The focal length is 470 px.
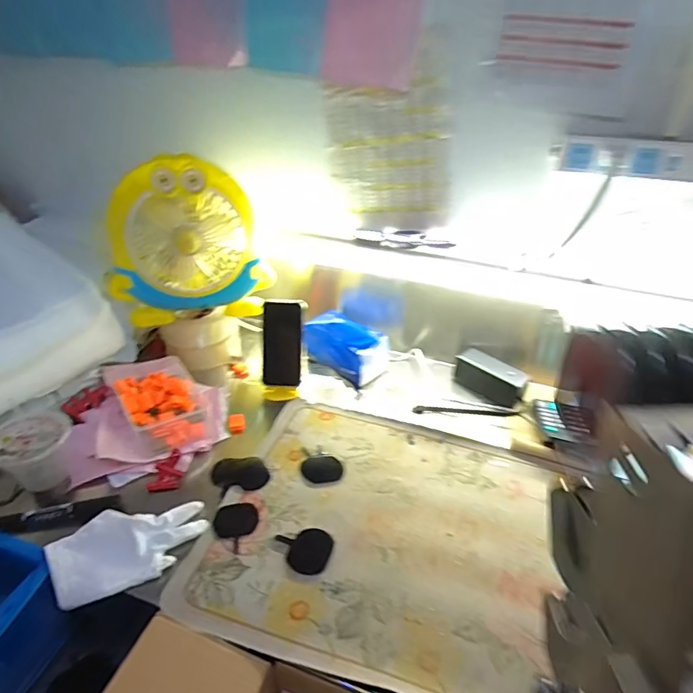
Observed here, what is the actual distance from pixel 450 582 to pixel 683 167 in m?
0.629

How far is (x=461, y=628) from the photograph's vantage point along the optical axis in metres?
0.498

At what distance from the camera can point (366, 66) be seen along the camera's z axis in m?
0.748

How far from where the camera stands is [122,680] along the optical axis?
0.436m

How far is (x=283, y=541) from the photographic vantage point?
0.571 metres

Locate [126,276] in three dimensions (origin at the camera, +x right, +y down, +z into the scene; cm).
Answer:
(-36.5, -11.7, 77.2)

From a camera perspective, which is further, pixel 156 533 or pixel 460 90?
pixel 460 90

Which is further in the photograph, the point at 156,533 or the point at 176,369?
the point at 176,369

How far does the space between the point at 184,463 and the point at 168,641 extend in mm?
244

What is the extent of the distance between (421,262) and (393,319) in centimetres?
14.0

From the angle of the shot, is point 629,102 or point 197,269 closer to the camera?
point 629,102

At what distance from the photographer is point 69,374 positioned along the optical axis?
0.694 m

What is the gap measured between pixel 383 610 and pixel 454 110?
0.709 meters

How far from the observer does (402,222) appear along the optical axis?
0.833 meters

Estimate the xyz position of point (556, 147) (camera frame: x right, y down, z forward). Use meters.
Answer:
(0.317, -0.300, 0.704)

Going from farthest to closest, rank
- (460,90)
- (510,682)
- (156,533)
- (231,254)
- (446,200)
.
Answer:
1. (231,254)
2. (446,200)
3. (460,90)
4. (156,533)
5. (510,682)

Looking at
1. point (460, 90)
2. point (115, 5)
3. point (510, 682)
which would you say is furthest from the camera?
point (115, 5)

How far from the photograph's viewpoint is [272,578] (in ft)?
1.741

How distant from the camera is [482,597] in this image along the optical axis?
527 mm

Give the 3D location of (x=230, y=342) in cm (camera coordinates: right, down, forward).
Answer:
(-22.4, -0.7, 90.1)

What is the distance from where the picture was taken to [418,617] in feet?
1.635

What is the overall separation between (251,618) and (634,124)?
0.798 m

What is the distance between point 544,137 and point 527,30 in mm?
144
